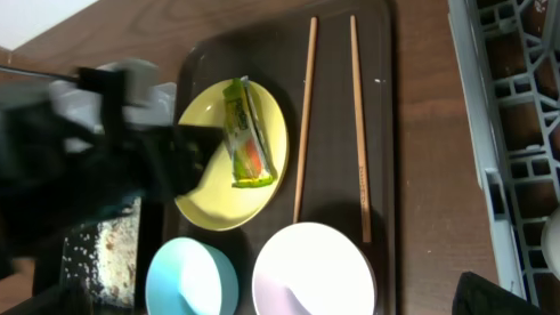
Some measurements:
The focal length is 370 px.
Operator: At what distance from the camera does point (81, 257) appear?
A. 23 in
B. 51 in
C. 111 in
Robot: A
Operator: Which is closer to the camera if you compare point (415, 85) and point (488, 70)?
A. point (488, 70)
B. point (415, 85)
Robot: A
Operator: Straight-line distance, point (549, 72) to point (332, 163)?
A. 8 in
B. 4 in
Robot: A
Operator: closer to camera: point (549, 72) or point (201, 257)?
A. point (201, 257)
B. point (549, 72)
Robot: B
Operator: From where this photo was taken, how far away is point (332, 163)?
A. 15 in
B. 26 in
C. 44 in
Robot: A
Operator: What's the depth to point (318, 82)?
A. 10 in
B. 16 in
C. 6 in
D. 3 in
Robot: B
